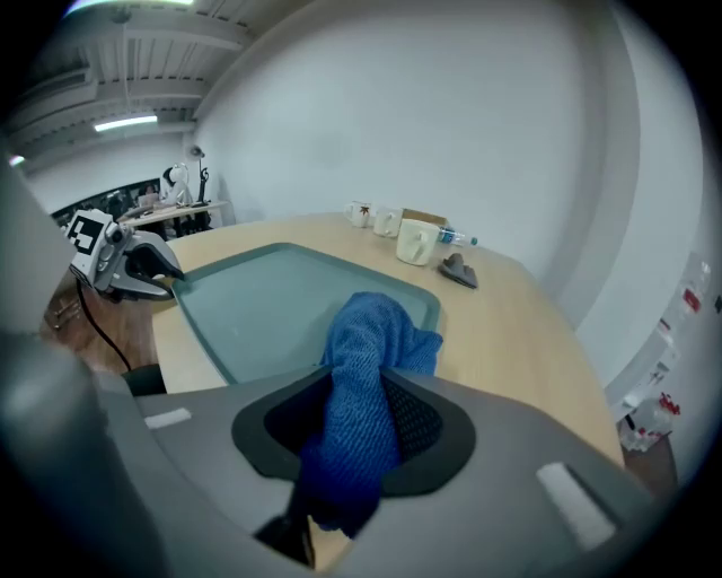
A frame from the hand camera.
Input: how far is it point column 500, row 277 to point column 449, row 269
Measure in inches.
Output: 8.2 in.
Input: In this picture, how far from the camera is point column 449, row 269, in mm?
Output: 338 mm.
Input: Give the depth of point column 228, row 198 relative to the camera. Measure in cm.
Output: 198.9 cm.
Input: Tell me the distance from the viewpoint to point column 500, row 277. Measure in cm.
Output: 39.3 cm.
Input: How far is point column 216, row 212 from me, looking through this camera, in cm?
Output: 237.2 cm.
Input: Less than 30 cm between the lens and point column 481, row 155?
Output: No.
